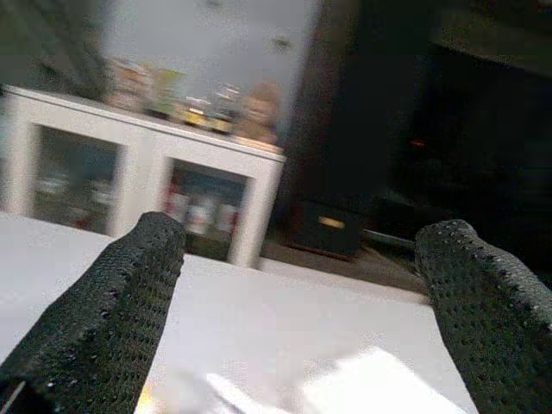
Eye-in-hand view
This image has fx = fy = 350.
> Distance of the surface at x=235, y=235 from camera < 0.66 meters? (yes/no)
No
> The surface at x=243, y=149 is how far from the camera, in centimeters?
94.5 centimeters
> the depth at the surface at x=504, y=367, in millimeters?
66 millimeters
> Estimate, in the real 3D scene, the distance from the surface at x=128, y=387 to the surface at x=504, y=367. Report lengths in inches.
2.9 inches
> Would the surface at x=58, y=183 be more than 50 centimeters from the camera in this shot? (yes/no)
Yes
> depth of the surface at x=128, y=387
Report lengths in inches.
2.7 inches
